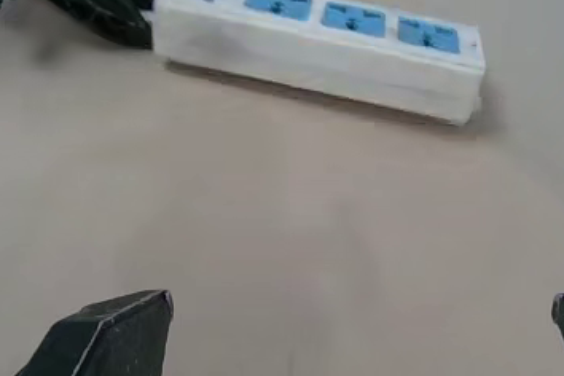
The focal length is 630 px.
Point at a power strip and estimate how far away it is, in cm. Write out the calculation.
Location: (219, 19)
Opposite edges: (155, 8), (481, 79)
Span in the image = sqrt((481 - 155)^2 + (79 - 8)^2) = 334 px
True span ≈ 17.7 cm
Depth = focal length * true span / span in the image = 630 * 17.7 / 334 = 33.4 cm
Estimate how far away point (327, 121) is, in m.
0.34
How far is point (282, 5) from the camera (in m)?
0.34
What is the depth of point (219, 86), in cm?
34.5
